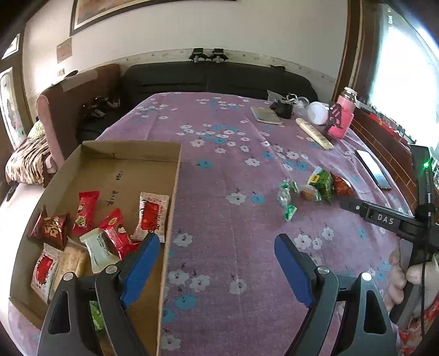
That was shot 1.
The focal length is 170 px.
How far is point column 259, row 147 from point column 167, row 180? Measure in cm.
Somewhere around 20.0 centimeters.

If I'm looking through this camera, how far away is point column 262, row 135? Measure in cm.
Somewhere near 37.2 centimeters.

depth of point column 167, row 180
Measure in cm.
It's 24.5 centimeters away.

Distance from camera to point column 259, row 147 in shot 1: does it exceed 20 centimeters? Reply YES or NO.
YES.

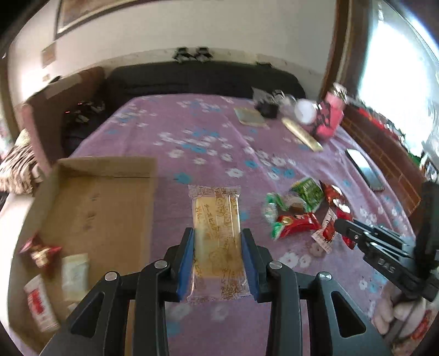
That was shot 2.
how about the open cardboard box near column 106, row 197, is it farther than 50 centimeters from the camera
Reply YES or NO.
NO.

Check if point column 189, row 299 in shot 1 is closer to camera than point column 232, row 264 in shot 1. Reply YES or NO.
YES.

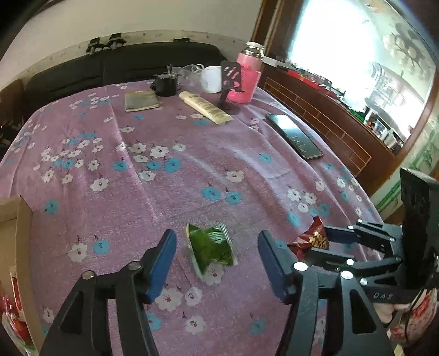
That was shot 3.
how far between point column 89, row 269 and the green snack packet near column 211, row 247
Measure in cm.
Just about 13.1 centimeters.

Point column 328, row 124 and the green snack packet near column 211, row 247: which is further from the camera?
I'd go with point column 328, row 124.

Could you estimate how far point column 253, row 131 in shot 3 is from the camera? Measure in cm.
That's 32.8 centimeters.

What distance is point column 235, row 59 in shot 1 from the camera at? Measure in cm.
Looks like 123.1 centimeters.

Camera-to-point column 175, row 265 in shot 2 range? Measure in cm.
Close to 7.5 centimeters.

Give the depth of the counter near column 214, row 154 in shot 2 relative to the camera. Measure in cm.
Close to 31.2 centimeters.

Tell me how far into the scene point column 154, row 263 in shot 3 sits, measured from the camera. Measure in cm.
7.5 centimeters or so.

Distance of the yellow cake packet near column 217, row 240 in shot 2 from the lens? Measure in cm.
11.7 centimeters or so.

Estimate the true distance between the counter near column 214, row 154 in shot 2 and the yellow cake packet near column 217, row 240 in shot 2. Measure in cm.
My estimate is 22.1 centimeters.

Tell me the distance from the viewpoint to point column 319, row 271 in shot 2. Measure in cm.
It's roughly 17.3 centimeters from the lens.

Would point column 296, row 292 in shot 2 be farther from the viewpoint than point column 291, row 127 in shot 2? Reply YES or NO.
NO.

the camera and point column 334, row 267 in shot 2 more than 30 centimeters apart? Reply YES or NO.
NO.

